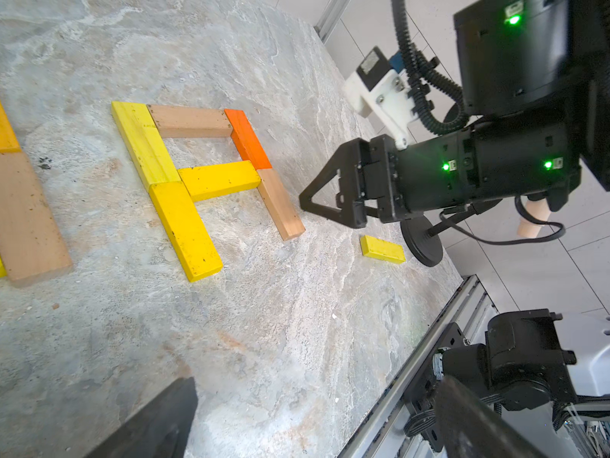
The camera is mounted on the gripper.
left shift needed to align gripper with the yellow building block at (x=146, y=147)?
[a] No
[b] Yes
[b]

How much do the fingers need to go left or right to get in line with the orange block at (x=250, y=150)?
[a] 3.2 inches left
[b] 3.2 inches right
[a]

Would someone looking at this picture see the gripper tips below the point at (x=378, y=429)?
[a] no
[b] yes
[a]

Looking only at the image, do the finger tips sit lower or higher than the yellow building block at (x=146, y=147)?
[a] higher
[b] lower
[b]

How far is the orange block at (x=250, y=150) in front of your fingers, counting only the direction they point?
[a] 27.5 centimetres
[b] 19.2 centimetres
[a]

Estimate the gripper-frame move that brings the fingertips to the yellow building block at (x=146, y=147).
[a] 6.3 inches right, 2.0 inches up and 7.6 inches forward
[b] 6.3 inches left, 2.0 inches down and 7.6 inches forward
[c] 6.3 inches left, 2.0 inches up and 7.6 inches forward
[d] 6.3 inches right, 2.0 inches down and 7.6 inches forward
[c]

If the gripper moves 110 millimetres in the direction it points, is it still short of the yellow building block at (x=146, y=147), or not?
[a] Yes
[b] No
[a]

